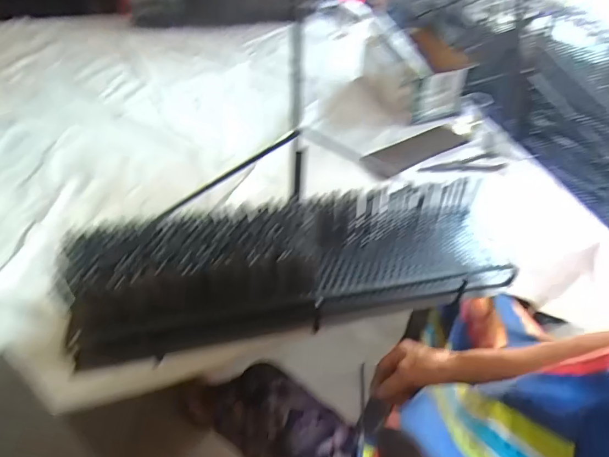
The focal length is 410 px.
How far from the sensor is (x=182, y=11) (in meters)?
1.396

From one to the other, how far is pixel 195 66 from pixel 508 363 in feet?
3.837

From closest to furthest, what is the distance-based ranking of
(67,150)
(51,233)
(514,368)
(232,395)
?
(514,368) < (232,395) < (51,233) < (67,150)

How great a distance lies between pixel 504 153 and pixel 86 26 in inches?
53.11

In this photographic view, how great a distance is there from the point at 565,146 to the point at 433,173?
0.318 m

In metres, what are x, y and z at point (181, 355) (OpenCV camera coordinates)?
(-0.168, 0.172, 0.559)

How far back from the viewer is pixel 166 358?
1.820 ft

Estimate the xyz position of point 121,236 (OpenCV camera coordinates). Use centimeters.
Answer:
(-23.2, 1.0, 52.2)

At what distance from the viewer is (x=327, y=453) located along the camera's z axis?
47.0cm

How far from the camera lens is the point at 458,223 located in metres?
0.670

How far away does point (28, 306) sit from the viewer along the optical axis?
607mm

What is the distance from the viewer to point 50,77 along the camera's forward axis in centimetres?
102.6

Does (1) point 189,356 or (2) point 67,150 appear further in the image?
(2) point 67,150

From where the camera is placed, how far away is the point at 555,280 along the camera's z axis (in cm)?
83.1

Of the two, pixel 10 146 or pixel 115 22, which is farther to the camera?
pixel 115 22

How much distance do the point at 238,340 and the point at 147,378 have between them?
0.135m

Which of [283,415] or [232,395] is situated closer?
[283,415]

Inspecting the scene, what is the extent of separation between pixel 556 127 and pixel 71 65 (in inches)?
47.01

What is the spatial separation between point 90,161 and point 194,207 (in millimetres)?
452

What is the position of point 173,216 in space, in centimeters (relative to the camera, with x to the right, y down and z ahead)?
(-17.6, -1.7, 55.3)

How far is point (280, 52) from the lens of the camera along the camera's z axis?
126.5 centimetres

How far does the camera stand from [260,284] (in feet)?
1.809

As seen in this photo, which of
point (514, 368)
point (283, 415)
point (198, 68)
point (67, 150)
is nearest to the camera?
point (514, 368)
